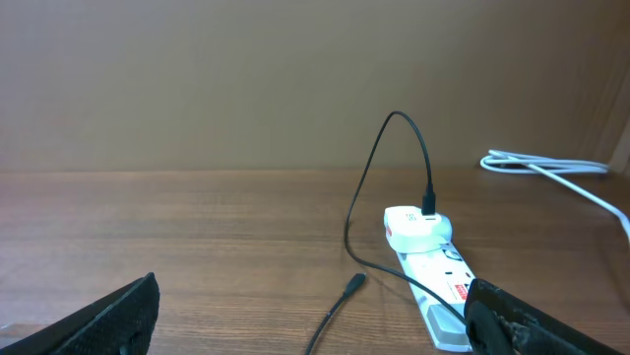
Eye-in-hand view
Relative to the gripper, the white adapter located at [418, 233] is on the right.
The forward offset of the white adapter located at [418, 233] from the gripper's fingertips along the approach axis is 21.4 centimetres.
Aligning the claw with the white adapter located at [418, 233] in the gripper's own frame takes 11.3 centimetres to the right and 12.5 centimetres down.
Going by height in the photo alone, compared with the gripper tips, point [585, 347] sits lower.
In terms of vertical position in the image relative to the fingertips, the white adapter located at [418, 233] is further up.
